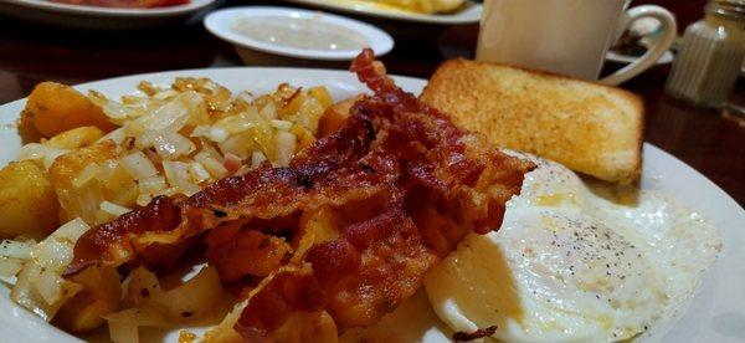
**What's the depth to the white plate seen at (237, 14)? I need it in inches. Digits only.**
21.8

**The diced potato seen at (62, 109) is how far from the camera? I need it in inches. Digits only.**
13.4

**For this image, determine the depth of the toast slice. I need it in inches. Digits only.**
16.6

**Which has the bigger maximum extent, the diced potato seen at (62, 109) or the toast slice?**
toast slice

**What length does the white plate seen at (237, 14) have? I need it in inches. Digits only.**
4.9

